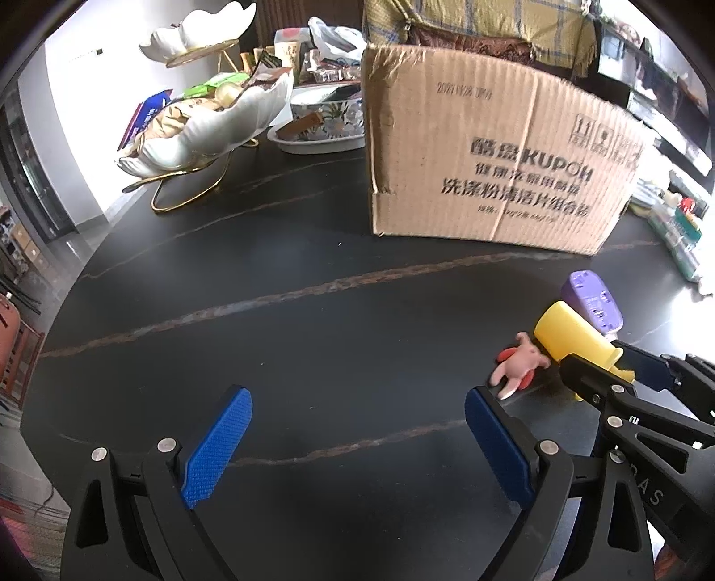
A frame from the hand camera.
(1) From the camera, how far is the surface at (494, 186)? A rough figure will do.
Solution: 17 centimeters
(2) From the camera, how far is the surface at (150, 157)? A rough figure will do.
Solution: 21 centimeters
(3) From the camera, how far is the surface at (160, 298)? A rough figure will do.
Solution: 21 centimeters
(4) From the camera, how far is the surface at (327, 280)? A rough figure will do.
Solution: 21 centimeters
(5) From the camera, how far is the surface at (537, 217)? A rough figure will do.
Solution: 18 centimeters
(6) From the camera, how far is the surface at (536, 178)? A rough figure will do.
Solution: 15 centimeters
